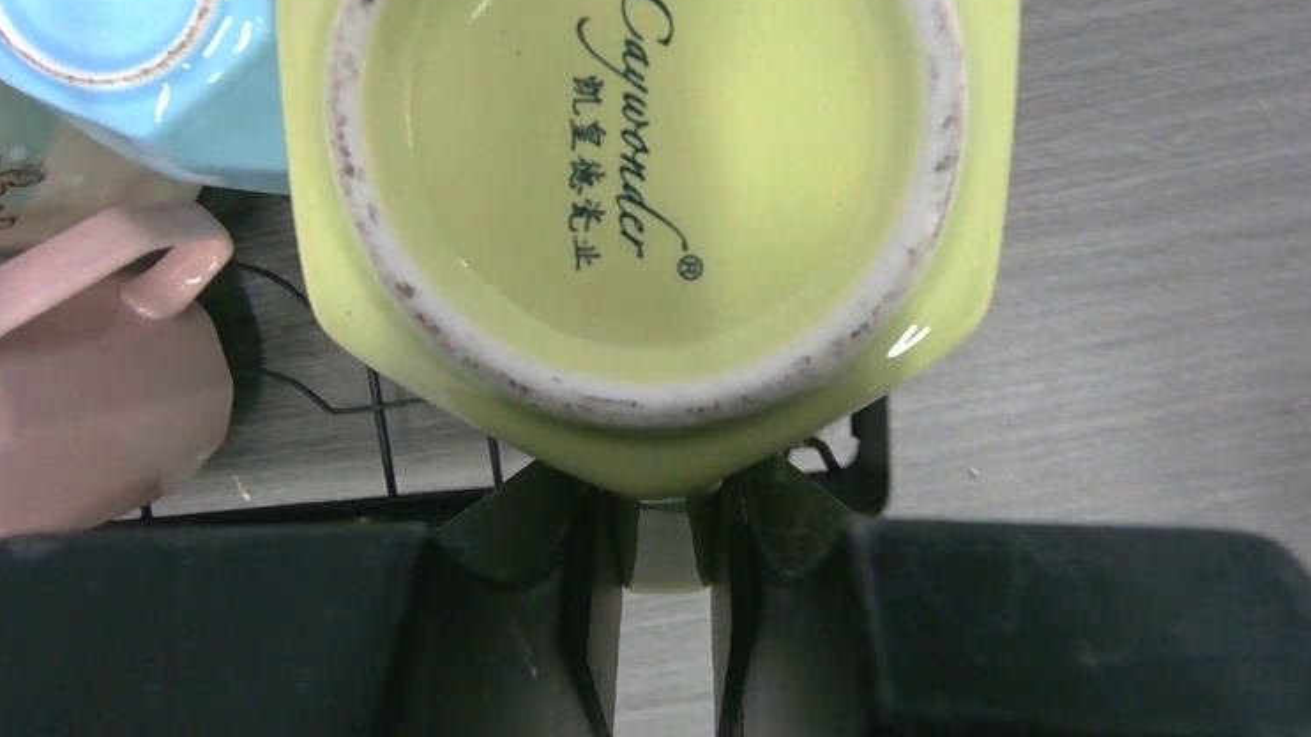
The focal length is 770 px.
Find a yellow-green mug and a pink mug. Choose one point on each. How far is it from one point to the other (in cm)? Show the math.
Yellow-green mug: at (652, 92), depth ~ 8.0 cm
Pink mug: at (80, 387), depth ~ 19.9 cm
Gap in the image plane ~ 16.1 cm
Depth gap = 19.9 - 8.0 = 11.9 cm
Total distance = sqrt(gap in the image plane**2 + depth gap**2) = sqrt(16.1**2 + 11.9**2) = 20.0 cm
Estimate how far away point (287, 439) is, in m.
0.284
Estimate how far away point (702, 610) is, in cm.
28.7
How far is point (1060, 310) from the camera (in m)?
0.268
